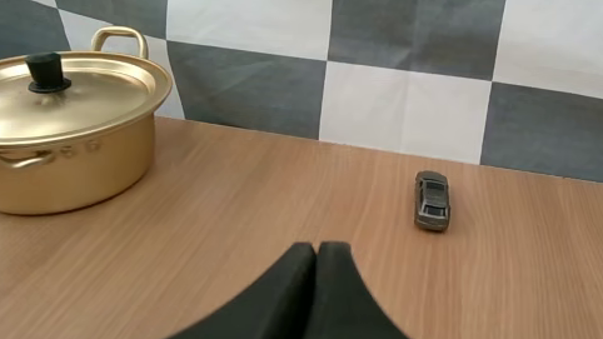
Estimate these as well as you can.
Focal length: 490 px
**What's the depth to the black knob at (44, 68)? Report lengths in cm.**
About 35 cm

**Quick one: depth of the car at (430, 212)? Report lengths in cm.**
About 36 cm

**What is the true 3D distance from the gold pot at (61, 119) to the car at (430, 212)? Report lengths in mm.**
About 270 mm

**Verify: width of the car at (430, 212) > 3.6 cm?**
Nope

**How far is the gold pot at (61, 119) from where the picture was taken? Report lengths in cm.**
About 34 cm

